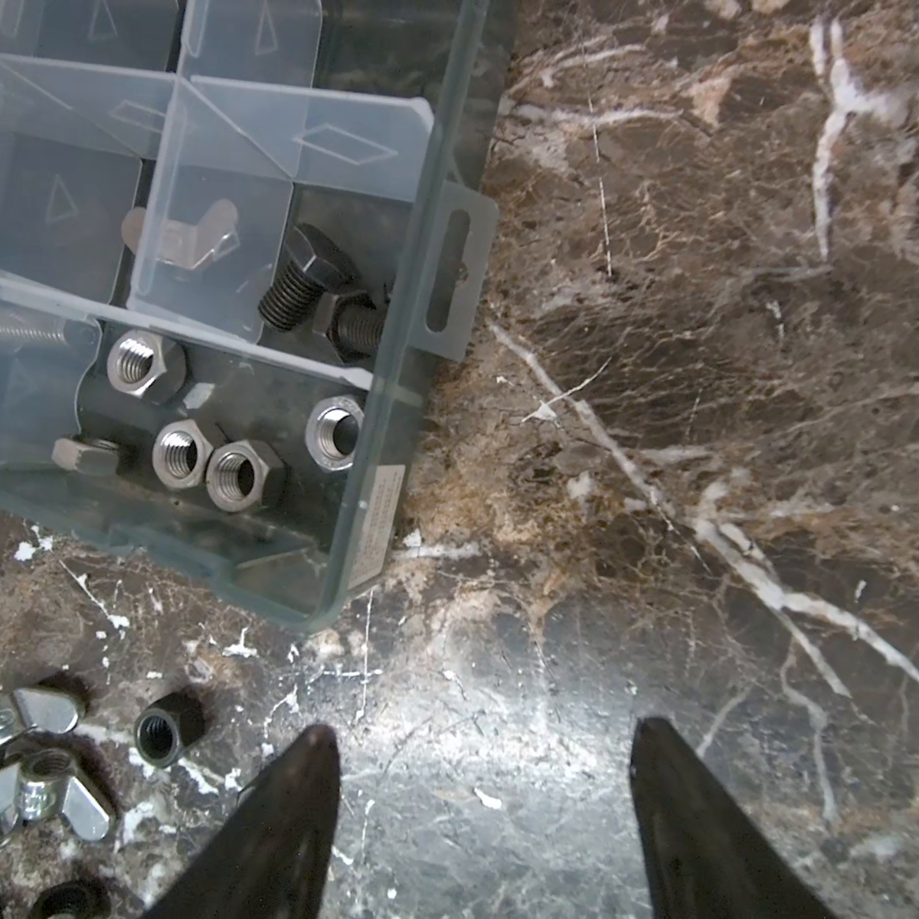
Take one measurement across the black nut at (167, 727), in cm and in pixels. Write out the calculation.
True size ~ 2.1 cm
Edge pixels: (147, 707), (187, 747)
Size in the image = sqrt((187 - 147)**2 + (747 - 707)**2) = 57 px
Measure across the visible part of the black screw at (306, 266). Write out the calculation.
True size ~ 3.4 cm
Edge pixels: (259, 307), (334, 243)
Size in the image = sqrt((334 - 259)**2 + (307 - 243)**2) = 99 px
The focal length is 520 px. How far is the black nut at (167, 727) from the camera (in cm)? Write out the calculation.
Depth = focal length * true size / size in the image = 520 * 2.1 / 57 = 19.2 cm
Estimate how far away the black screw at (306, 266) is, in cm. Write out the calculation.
Depth = focal length * true size / size in the image = 520 * 3.4 / 99 = 17.9 cm
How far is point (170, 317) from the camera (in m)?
0.15
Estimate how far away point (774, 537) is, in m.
0.16
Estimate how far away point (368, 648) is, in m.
0.19
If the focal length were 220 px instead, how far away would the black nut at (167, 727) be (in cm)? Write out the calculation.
Depth = focal length * true size / size in the image = 220 * 2.1 / 57 = 8.1 cm
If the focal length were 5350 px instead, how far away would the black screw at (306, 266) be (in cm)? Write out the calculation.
Depth = focal length * true size / size in the image = 5350 * 3.4 / 99 = 183.7 cm
